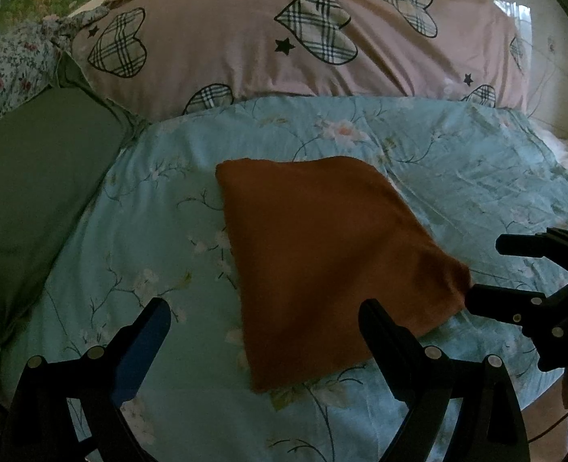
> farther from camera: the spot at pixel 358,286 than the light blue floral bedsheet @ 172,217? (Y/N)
N
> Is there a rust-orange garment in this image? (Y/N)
Y
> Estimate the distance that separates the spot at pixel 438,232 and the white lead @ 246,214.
The camera can't see the white lead from here.
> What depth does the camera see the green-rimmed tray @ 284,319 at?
I don't see any green-rimmed tray in this image.
